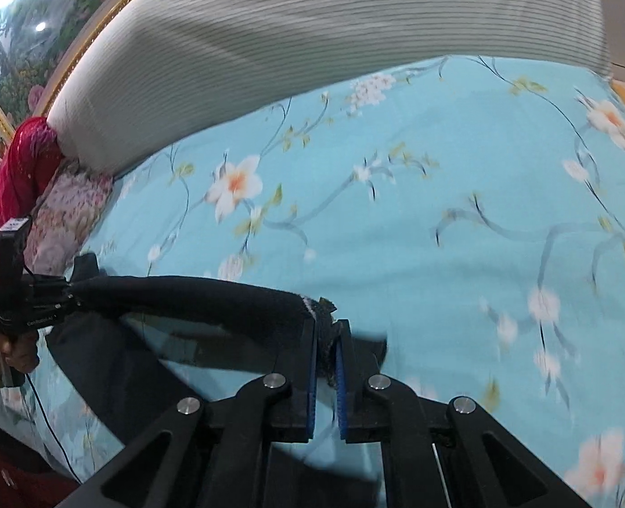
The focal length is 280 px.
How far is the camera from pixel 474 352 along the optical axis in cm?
15.5

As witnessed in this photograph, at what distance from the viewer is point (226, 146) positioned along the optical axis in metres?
0.408

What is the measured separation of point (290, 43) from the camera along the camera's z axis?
337 millimetres

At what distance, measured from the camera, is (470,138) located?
0.238 meters

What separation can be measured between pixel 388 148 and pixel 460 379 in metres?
0.240

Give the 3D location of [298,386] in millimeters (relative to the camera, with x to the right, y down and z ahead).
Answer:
(-5, 40, 77)

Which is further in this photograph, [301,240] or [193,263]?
[193,263]

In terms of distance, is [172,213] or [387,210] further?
[172,213]

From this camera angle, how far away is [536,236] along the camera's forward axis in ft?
0.540

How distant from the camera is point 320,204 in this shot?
0.275 metres

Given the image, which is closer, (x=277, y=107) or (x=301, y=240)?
(x=301, y=240)

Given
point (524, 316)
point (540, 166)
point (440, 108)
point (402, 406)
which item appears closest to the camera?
point (402, 406)

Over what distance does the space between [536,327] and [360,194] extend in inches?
7.81

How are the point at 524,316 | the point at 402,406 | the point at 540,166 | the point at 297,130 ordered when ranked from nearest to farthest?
the point at 402,406 → the point at 524,316 → the point at 540,166 → the point at 297,130

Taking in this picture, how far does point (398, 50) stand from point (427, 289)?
1.192 feet

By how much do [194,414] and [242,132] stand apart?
16.77 inches

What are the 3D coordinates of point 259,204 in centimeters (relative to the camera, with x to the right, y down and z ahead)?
(-6.3, -5.8, 31.8)

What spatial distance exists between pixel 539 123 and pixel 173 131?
24.56 inches

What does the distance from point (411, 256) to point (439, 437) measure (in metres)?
0.165

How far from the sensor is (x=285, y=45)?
34.1 centimetres

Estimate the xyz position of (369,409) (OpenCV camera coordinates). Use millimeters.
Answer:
(16, 44, 69)

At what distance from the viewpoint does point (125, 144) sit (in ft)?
1.713

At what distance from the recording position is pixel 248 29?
0.319 metres
